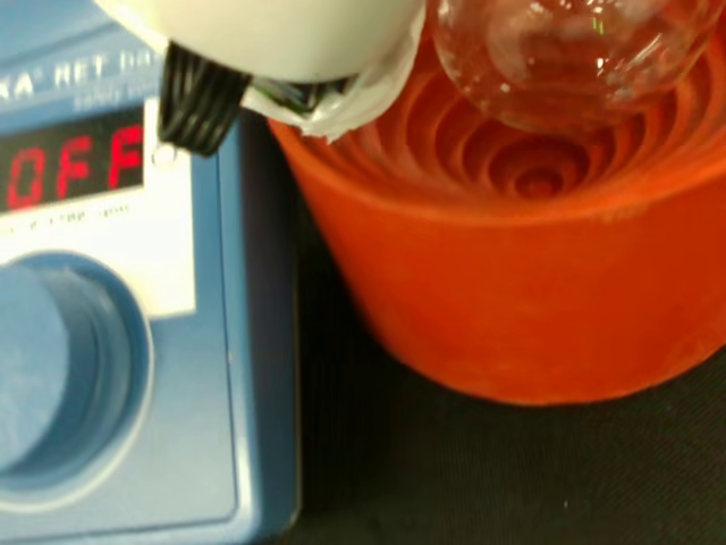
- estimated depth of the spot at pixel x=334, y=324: 0.149 m
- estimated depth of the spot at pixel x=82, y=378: 0.101 m
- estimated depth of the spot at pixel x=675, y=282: 0.101 m
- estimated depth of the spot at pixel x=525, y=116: 0.120 m
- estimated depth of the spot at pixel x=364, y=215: 0.101 m
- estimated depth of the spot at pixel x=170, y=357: 0.108 m
